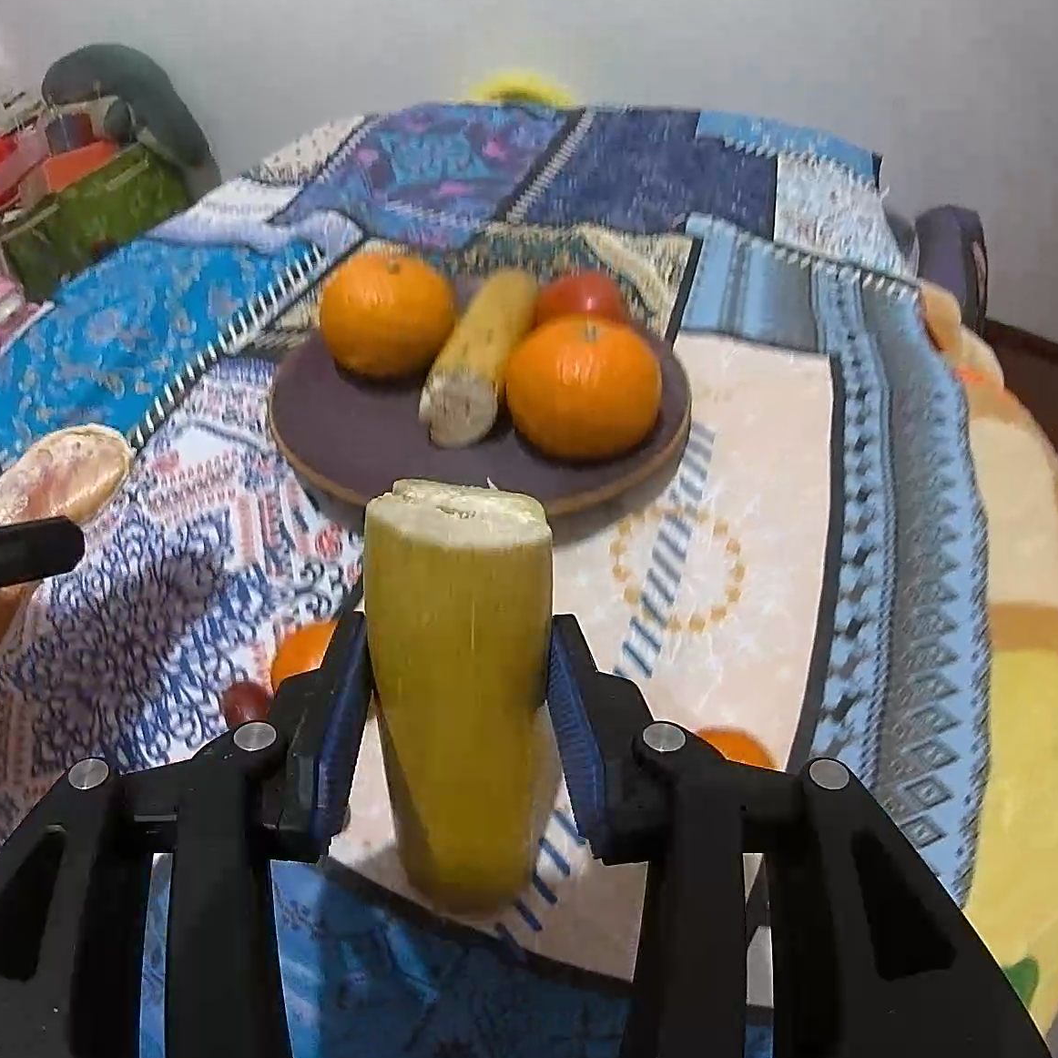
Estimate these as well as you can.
In a coordinate system for this image where y increases upward, would the long yellow-green fruit near 456,564 get a lower y value than the red tomato near 587,292? Yes.
Moving straight from the camera at a steady speed, which of the long yellow-green fruit near 456,564 or the red tomato near 587,292 would be reached sooner? The long yellow-green fruit.
Suppose a haze effect is added that grows stronger toward the bottom of the picture; which of the red tomato near 587,292 or the long yellow-green fruit near 456,564 looks hazier? The long yellow-green fruit.
